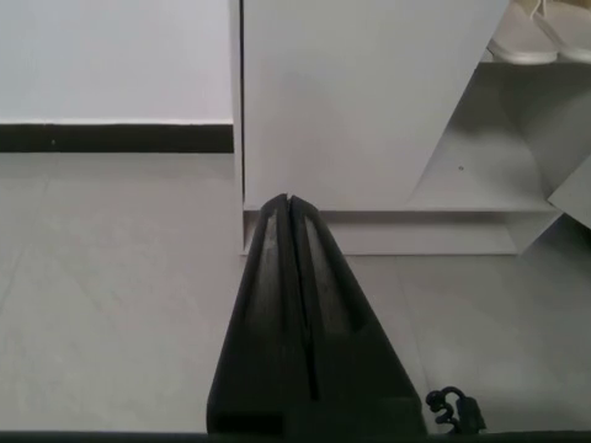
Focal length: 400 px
**Depth reading at the spot at 124,116 (millimeters)? No need to be exact. Say it as you would aloud.**
seven hundred ninety-eight millimetres

**What is the direct line distance between the spot at 288,81 and the spot at 442,99 (millimeters)? No need to be exact. Say it as you would aloud.**
one hundred ninety-one millimetres

**Is the spot at 580,329 at less than 500 millimetres from the camera? True or false?**
false

**Compute the depth of the spot at 442,99 in camera coordinates. Measure in millimeters. No need to be exact. Say it as you would aloud.**
five hundred three millimetres

**Farther one, the spot at 570,74 or the spot at 288,81?**
the spot at 570,74

**Nearer to camera: the spot at 515,371, or the spot at 185,107?**
the spot at 515,371

**Give an estimate of the distance between the spot at 124,116 and the spot at 580,329. Measure in millimeters. No need to be exact. Say it as you would aloud.**
nine hundred fifty-four millimetres

**What's the as-the-crow-flies distance from the spot at 515,371 to the spot at 570,74 (millimeters)? No need to be exact. Say it as you would aloud.**
four hundred eighty-three millimetres

